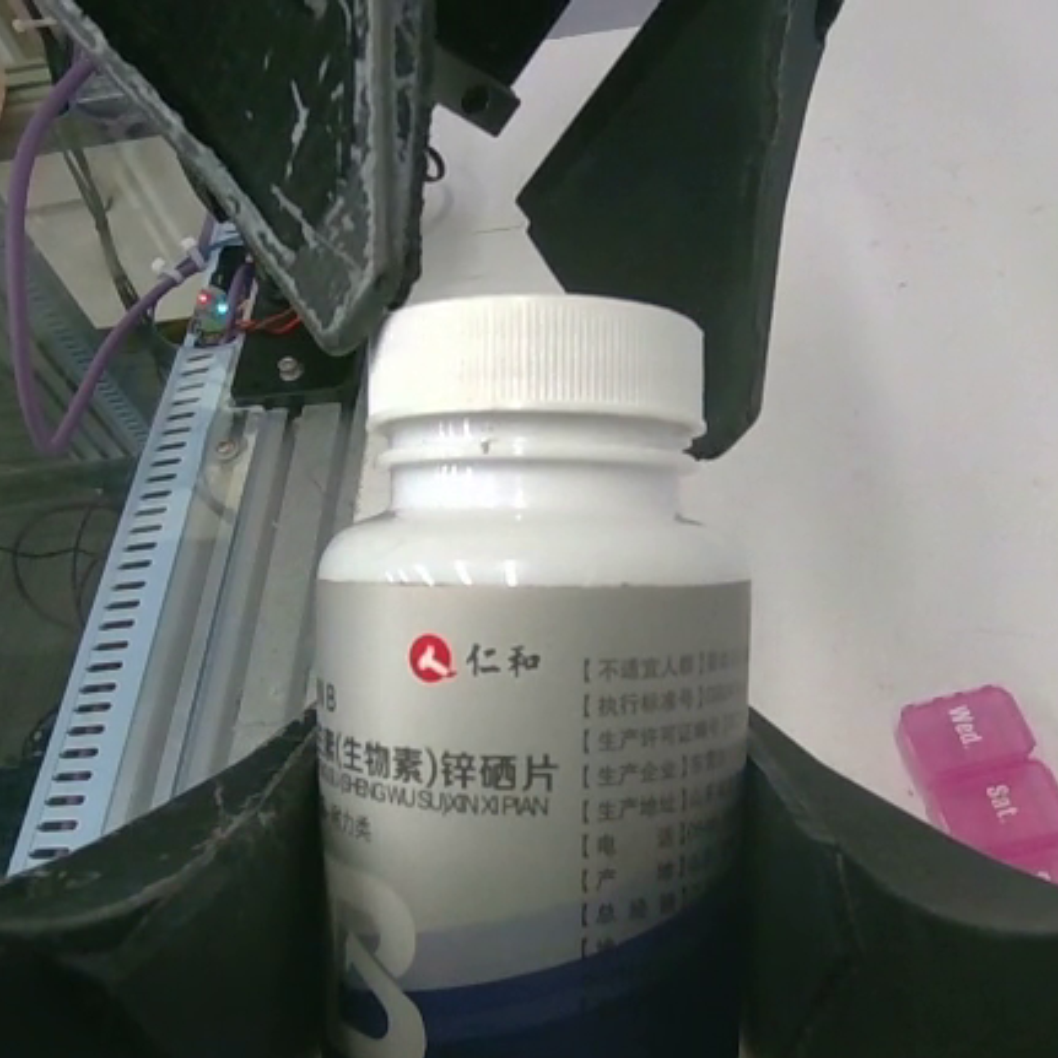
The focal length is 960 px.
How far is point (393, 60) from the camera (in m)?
0.10
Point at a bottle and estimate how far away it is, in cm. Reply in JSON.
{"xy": [531, 632], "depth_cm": 9.0}
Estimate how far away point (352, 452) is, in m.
0.48
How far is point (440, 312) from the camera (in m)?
0.10
